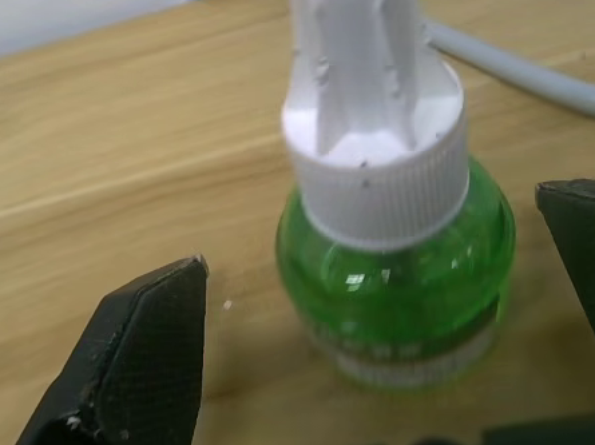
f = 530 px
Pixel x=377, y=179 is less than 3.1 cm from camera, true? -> no
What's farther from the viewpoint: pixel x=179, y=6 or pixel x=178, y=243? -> pixel x=179, y=6
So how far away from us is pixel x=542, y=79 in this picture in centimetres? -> approx. 13.6 cm
